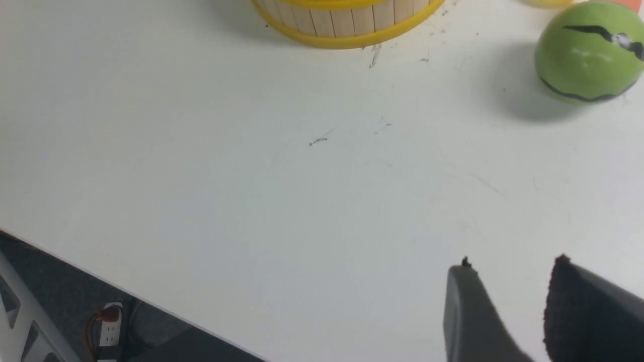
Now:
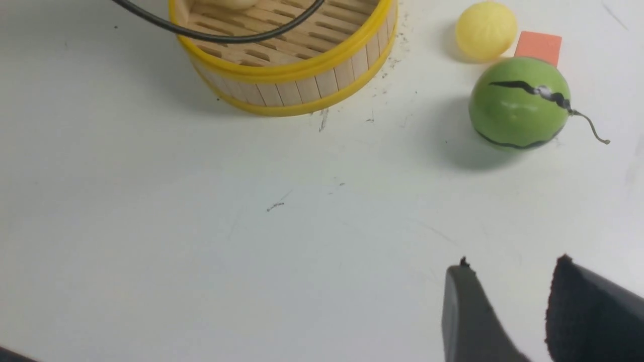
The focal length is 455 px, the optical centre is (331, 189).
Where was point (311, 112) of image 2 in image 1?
[363, 47]
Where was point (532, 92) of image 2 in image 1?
[609, 39]
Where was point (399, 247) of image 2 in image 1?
[442, 193]
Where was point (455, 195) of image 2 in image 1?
[507, 146]
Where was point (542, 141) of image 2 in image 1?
[611, 94]
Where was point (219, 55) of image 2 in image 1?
out of view
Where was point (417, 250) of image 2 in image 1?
[461, 198]
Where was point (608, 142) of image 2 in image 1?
out of view
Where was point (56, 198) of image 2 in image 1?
[101, 114]
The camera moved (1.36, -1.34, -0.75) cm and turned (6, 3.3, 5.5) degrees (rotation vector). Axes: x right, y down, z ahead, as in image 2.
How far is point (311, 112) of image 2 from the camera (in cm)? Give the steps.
Same point in image 1: (363, 47)
Lens distortion: small
With the camera's turn undone = (363, 47) rotated by (-6, -3.3, -5.5) degrees = (325, 97)
Parallax in y = 97 - 112 = -15 px
Pixels from centre = 97 - 189 = -92 px
Depth = (focal length * move down - pixels from centre * move ahead) / parallax = (455 * (-1.34) - (-92) * (-0.75)) / (-15) = (-609.7 - 69) / (-15) = -678.7 / (-15) = 45.2 cm
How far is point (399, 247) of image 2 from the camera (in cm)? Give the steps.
Same point in image 1: (442, 193)
Lens distortion: small
With the camera's turn undone = (442, 193) rotated by (-6, -3.3, -5.5) degrees = (417, 231)
Parallax in x = 417 - 399 = 18 px
Pixels from centre = 417 - 331 = 86 px
Depth = (focal length * move right - pixels from centre * move ahead) / parallax = (455 * 1.36 - 86 * (-0.75)) / 18 = (618.8 - (-64.5)) / 18 = 683.3 / 18 = 38.0 cm
